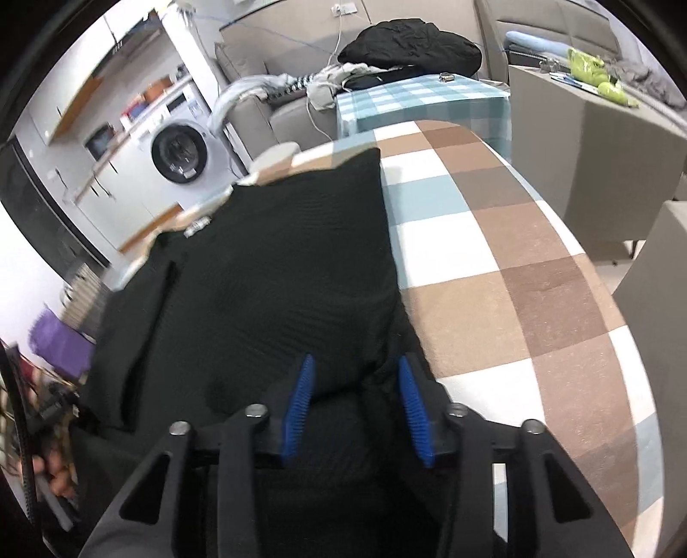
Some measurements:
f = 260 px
From where the picture was taken, the spot at pixel x=376, y=99 is about 0.774 m away.
The real-world distance between the spot at pixel x=428, y=261 and the spot at pixel x=166, y=203 is approximately 2.436 m.
The spot at pixel x=453, y=243 sits 0.182 m from the camera.
A straight line from the spot at pixel x=171, y=308 to the spot at pixel x=196, y=225 would be 0.164 m long.
Depth-wise, of the spot at pixel x=171, y=308 and the spot at pixel x=432, y=135, the nearer is the spot at pixel x=171, y=308.
In this image, the depth of the spot at pixel x=196, y=225 is roughly 0.333 m.
From the lens, the spot at pixel x=428, y=261 is about 0.180 m away.
